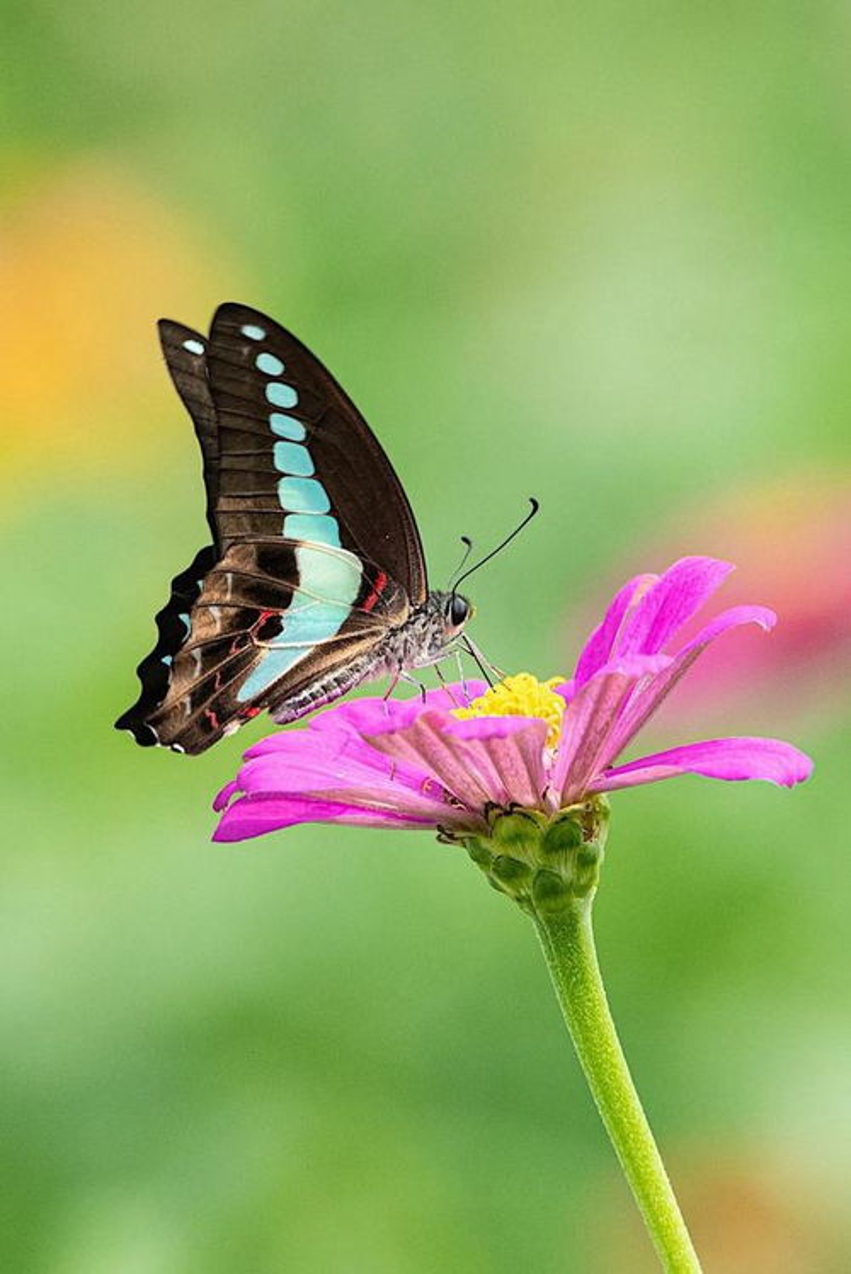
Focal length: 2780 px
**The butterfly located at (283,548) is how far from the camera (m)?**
around 0.305 m

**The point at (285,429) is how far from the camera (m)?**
around 0.301 m

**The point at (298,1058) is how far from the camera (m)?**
around 0.410 m

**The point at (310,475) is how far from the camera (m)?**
around 0.305 m

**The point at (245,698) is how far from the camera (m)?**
around 0.300 m

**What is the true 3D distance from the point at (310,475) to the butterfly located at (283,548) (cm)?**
around 0.9 cm

